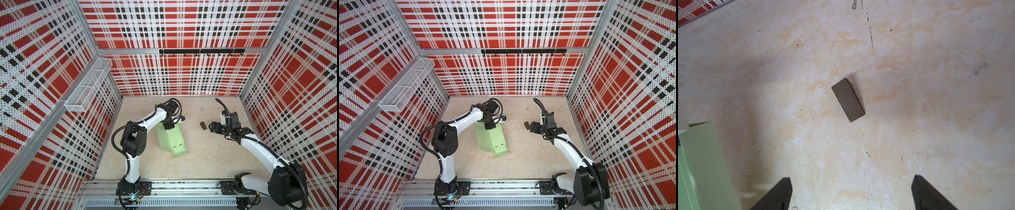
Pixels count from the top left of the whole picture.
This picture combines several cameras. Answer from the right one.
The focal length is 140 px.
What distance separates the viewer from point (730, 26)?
429 mm

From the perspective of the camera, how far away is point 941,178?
179 millimetres

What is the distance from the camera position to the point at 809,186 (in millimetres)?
246

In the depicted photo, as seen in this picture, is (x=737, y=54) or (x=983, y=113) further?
(x=737, y=54)

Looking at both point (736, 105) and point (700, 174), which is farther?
point (736, 105)

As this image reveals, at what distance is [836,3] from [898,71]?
19.6cm

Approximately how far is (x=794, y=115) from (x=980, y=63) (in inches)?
12.20

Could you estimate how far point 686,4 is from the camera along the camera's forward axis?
0.522 meters

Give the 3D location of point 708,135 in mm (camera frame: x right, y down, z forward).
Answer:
(-216, 45, 228)

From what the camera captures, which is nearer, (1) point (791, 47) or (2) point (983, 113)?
(2) point (983, 113)

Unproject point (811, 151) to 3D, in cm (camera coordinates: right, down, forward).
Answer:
(-6.3, 8.0, 25.7)

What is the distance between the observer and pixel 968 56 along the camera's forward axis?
0.192 metres

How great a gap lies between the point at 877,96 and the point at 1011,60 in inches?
6.86

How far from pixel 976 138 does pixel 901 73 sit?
12.5 cm

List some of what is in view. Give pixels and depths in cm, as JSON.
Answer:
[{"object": "box", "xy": [701, 168], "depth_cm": 20.8}, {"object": "small dark brown block", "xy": [847, 99], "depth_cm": 23.2}]

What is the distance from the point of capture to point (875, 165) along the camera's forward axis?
0.695ft

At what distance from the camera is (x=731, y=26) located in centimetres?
42.6

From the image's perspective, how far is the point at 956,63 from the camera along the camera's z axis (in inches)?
7.71
